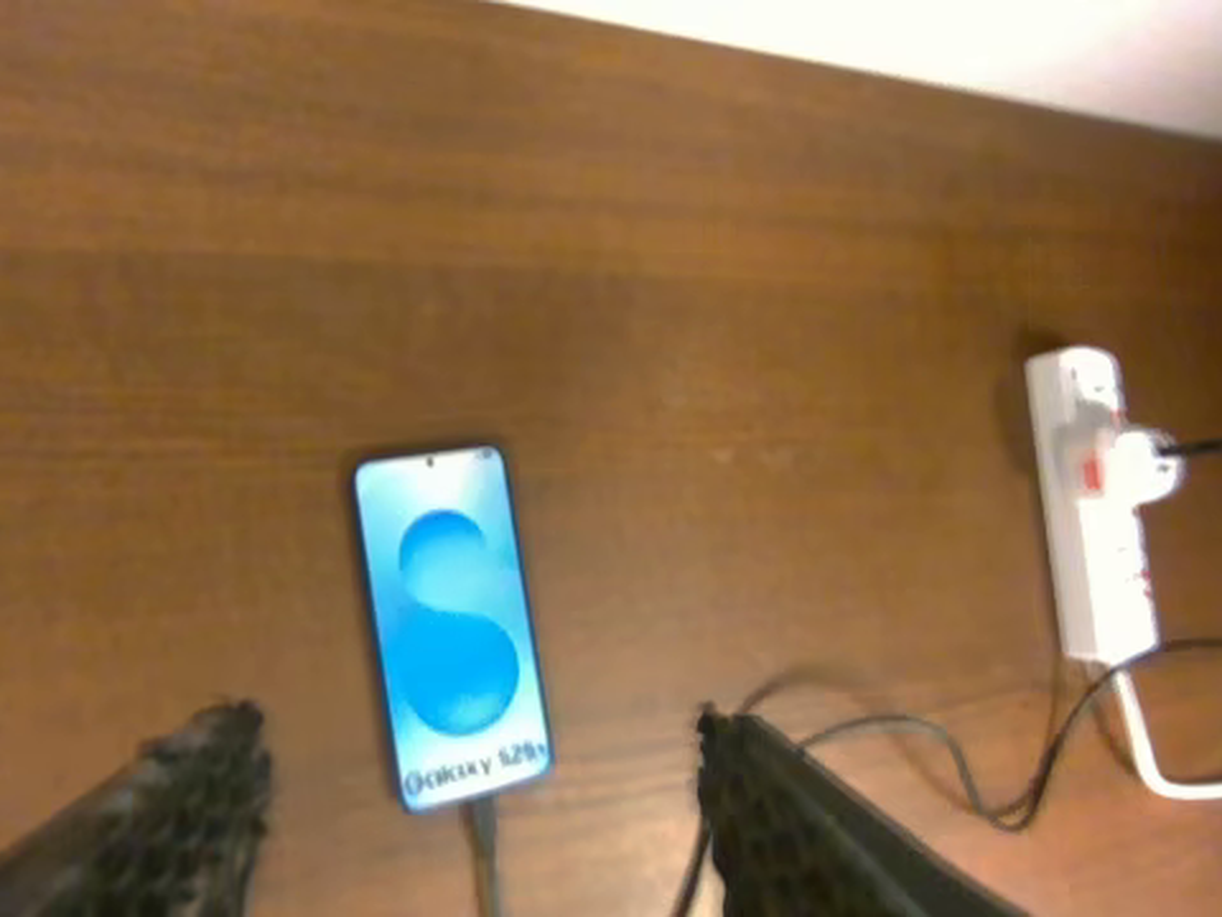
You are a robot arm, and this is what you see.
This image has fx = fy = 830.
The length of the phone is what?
Roughly 158 mm.
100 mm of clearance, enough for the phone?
yes
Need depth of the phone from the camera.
It's 377 mm away.
